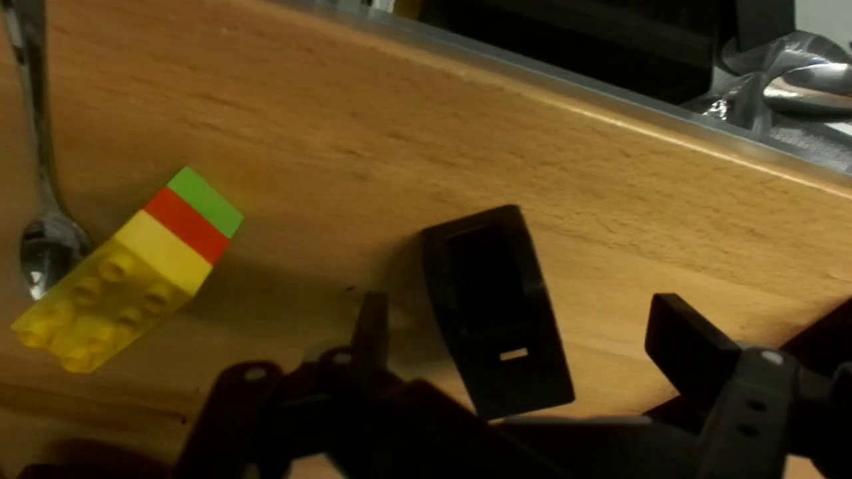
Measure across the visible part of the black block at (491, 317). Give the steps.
Real size: about 4.5 cm
Opposite edges: (440, 332), (549, 300)
Size in pixels = sqrt((549 - 440)^2 + (332 - 300)^2) = 114 px
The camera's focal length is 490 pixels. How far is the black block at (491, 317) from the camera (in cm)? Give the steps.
Depth = focal length * real size / size in pixels = 490 * 4.5 / 114 = 19.3 cm
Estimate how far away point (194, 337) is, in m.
0.250
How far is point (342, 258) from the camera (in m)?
0.222
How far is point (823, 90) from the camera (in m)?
0.283
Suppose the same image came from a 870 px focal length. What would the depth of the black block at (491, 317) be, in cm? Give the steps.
Depth = focal length * real size / size in pixels = 870 * 4.5 / 114 = 34.3 cm
